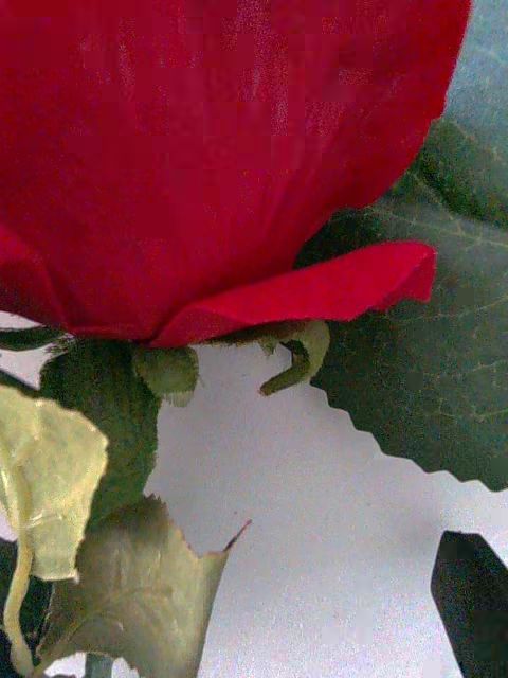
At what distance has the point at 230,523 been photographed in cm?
10.5

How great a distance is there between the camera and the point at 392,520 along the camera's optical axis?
10.9 centimetres

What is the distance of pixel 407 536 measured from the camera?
0.361 ft

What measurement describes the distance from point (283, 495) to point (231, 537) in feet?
0.06

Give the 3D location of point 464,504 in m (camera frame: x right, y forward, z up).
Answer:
(0.057, 0.110, -0.044)

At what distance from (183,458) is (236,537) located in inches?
0.96

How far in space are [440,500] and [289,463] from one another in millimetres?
43

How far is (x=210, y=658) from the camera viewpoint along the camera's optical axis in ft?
0.36

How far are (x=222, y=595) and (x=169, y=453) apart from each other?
4.1 centimetres

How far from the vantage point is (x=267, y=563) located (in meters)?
0.11

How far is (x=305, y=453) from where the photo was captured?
4.11 inches

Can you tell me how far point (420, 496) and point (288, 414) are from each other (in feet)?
0.14

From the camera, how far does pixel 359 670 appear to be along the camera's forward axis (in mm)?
114

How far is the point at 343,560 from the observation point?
10.9 centimetres

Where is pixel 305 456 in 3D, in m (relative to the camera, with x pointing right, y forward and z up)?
(0.013, 0.105, -0.029)

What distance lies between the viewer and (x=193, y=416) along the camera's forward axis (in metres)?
0.10

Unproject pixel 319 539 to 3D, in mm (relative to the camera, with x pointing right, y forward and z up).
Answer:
(18, 108, -52)

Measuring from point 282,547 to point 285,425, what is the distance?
1.30 inches
